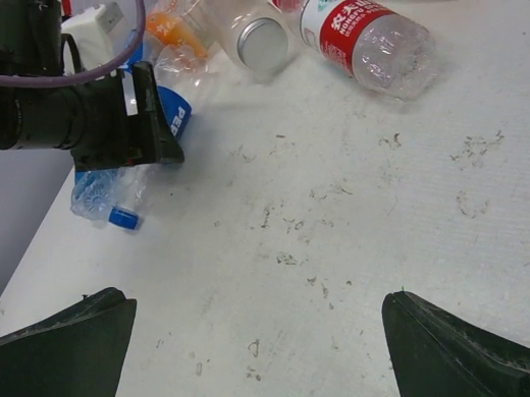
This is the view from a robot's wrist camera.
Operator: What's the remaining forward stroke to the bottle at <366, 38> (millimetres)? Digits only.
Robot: 269
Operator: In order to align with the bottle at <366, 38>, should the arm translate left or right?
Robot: right
